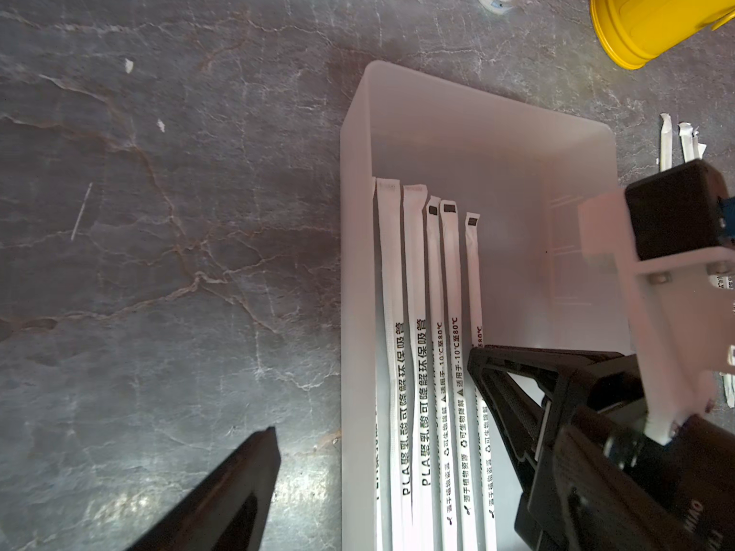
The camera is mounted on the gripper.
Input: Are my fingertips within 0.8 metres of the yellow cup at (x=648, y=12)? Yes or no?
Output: yes
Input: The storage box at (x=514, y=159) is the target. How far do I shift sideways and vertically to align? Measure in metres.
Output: About 0.08 metres to the right and 0.04 metres up.
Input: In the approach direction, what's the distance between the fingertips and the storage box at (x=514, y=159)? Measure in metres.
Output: It's 0.19 metres.
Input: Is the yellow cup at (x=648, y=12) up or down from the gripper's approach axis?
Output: For pointing at the yellow cup at (x=648, y=12), the required vertical shift in the gripper's own frame is up.
